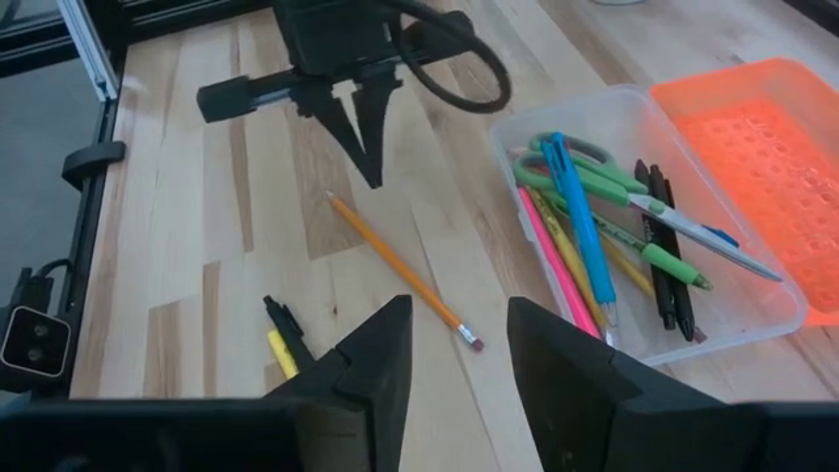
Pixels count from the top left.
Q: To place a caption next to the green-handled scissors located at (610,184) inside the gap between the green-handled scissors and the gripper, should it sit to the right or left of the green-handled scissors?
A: Left.
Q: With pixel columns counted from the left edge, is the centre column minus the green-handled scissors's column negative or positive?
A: Negative.
